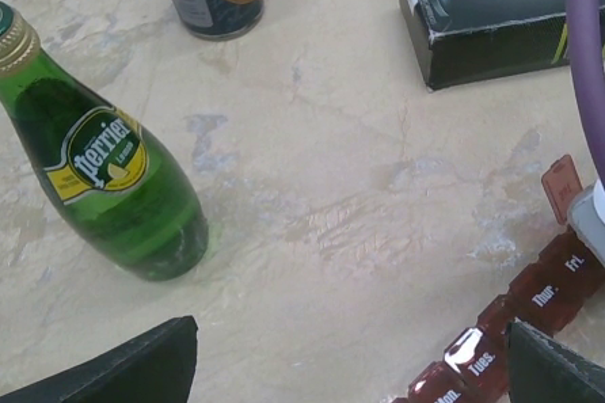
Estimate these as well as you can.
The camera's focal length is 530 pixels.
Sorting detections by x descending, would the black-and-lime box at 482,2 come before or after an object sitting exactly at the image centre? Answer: before
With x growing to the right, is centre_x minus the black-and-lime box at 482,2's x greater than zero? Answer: no
